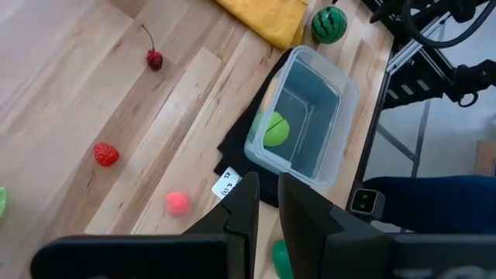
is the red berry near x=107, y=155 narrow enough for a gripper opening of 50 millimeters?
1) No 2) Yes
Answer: 2
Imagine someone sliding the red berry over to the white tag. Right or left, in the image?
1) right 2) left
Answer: 1
